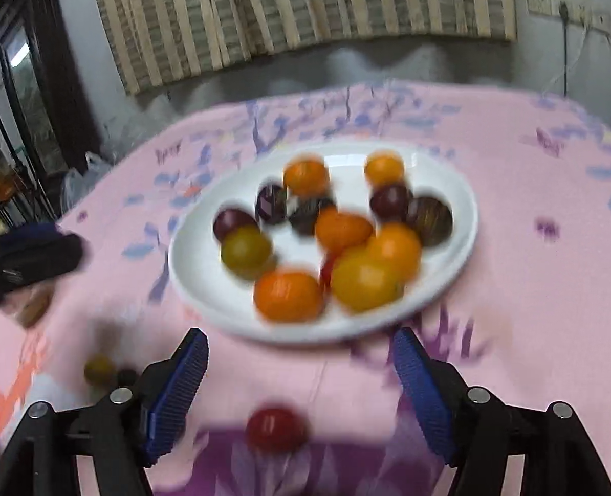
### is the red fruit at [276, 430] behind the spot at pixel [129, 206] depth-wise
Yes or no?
no

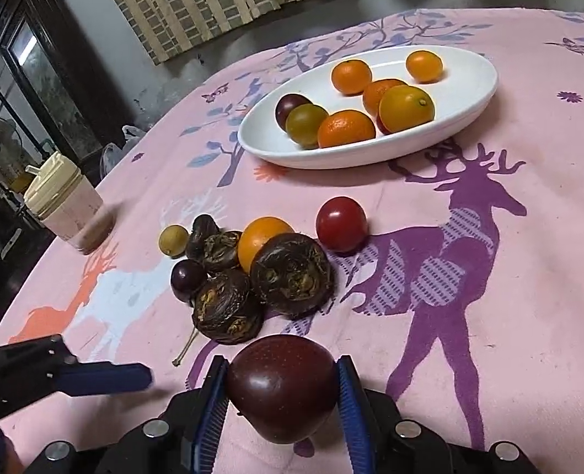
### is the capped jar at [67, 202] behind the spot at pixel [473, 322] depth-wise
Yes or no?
yes

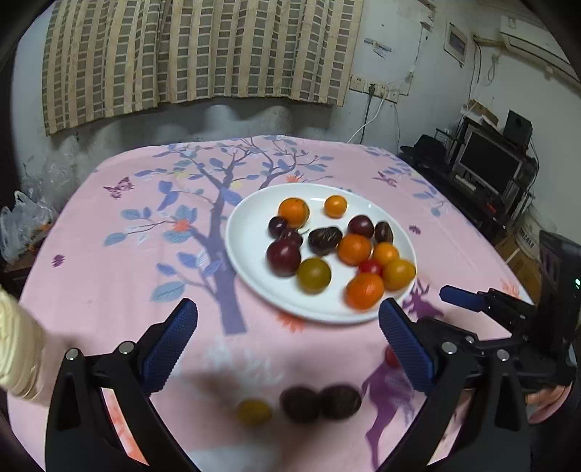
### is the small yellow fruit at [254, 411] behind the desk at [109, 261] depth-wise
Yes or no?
no

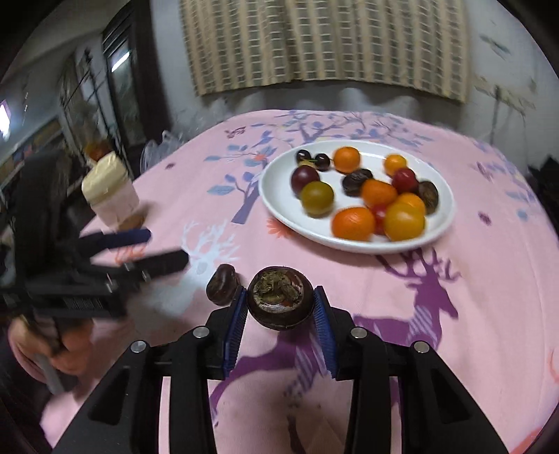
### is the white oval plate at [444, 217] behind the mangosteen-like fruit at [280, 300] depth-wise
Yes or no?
yes

